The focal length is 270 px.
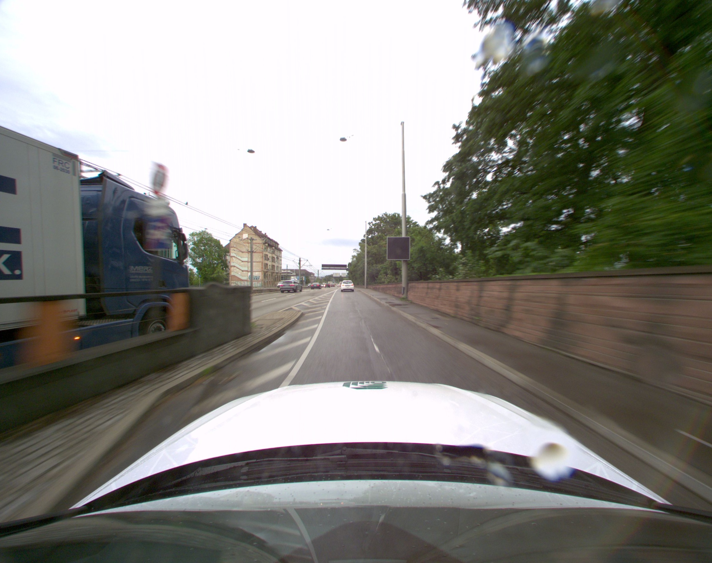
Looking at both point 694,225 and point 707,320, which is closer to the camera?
point 707,320

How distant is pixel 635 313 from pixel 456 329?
12.8 feet

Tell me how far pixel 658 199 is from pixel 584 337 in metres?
3.13

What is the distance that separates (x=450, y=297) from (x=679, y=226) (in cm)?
650

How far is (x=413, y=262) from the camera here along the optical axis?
2401cm

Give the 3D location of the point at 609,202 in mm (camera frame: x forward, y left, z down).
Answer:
(5229, -4873, -1499)

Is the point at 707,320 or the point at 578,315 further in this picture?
the point at 578,315

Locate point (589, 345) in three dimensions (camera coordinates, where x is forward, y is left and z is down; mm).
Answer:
(4299, -3690, 1050)

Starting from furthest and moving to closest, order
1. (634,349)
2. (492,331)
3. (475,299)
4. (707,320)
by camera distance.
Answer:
(475,299)
(492,331)
(634,349)
(707,320)

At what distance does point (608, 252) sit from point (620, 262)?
12.2 inches

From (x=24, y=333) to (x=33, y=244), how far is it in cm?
210

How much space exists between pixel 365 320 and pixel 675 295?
7.71 m

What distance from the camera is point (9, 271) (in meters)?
3.84

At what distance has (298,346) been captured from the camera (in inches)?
250

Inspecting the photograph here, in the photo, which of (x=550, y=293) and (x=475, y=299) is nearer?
(x=550, y=293)

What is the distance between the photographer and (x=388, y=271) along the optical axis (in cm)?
3367

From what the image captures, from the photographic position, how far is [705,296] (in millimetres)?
2979

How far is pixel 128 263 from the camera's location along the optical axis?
5.78 metres

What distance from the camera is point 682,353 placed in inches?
123

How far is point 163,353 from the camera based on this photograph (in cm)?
437

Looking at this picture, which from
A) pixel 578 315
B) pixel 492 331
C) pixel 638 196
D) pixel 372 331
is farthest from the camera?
pixel 372 331

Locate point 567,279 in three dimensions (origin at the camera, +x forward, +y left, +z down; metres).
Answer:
(4.87, -3.78, 0.00)

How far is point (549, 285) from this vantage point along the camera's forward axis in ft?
17.3
